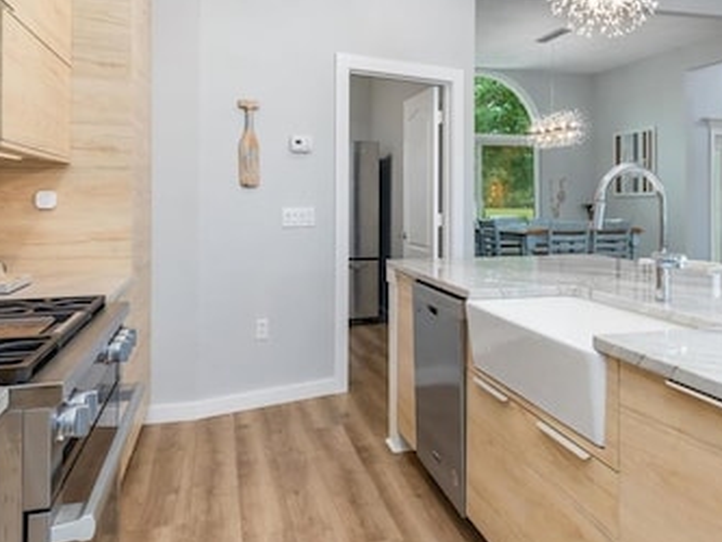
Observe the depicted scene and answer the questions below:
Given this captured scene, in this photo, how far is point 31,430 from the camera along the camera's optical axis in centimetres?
117

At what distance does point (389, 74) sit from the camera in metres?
3.99

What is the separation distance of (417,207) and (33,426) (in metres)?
3.90

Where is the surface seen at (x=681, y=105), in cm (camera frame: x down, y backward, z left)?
(-195, -688, -379)

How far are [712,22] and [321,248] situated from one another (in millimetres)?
4660

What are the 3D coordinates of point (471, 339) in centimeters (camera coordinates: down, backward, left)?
(22, -212, -38)

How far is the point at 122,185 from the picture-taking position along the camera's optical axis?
2840mm

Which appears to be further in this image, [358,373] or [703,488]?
[358,373]

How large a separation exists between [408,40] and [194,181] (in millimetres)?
1657

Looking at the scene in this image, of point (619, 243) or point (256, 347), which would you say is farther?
point (619, 243)

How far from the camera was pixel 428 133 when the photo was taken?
14.7ft

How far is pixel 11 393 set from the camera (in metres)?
1.16

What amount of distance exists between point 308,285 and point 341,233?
370 millimetres

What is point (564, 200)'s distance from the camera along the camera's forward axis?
8.74 meters

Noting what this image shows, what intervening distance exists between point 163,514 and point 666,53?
7.21 meters

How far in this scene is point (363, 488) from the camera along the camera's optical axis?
275 cm

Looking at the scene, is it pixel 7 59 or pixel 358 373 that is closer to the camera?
pixel 7 59

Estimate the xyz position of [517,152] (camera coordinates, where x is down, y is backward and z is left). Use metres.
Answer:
(-1.70, -8.67, -2.24)

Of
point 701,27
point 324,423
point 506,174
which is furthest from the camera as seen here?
point 506,174

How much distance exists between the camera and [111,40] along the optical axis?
276 cm

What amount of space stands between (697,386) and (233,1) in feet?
10.9

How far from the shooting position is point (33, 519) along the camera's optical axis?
1189mm

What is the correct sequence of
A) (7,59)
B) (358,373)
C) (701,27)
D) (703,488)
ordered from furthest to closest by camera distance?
(701,27)
(358,373)
(7,59)
(703,488)
